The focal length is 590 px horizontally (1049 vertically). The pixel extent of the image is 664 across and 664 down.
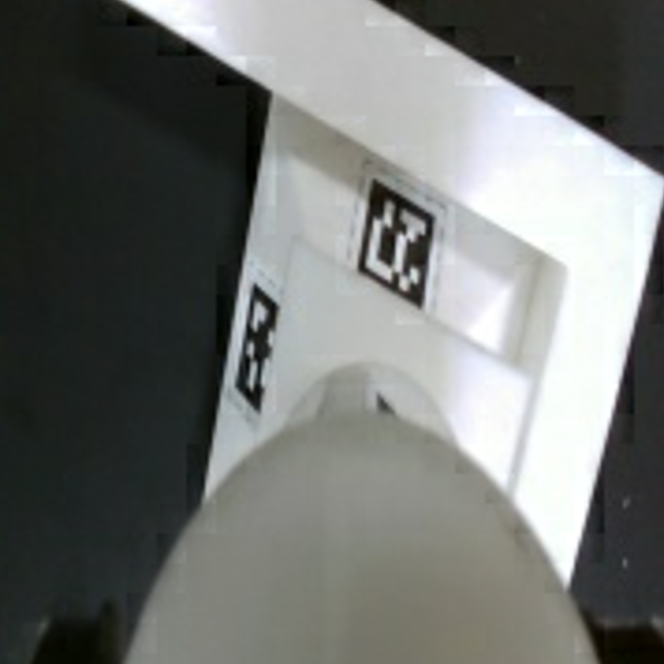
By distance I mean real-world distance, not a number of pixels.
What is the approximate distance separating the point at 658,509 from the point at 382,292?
12.5 cm

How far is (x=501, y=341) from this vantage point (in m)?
0.179

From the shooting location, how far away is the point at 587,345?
16.2 centimetres

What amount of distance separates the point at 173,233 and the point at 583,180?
0.402ft

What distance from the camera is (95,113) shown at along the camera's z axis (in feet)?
0.616

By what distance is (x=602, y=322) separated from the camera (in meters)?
0.162

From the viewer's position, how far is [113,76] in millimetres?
186

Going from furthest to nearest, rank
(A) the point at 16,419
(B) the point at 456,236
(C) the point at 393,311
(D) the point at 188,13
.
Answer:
(A) the point at 16,419 > (B) the point at 456,236 > (D) the point at 188,13 > (C) the point at 393,311

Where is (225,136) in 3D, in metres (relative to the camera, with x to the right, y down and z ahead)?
(-0.034, -0.035, 0.188)

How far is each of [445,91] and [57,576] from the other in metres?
0.160

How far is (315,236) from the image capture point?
0.170 m

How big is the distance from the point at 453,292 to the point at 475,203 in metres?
0.022

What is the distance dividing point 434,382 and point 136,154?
11.1 cm

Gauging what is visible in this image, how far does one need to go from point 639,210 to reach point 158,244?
142 mm

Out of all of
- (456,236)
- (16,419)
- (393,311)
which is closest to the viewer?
(393,311)

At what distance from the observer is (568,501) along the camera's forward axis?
6.51 inches

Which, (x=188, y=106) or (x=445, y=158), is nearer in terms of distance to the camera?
(x=445, y=158)

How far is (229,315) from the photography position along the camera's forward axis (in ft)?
0.637

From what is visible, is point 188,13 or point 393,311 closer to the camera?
point 393,311

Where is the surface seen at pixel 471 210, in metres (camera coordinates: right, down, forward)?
(0.037, -0.018, 0.160)

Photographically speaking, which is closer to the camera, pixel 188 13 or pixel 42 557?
pixel 188 13

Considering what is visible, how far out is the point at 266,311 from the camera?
177mm

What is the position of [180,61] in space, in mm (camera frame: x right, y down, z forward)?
(-48, -48, 186)
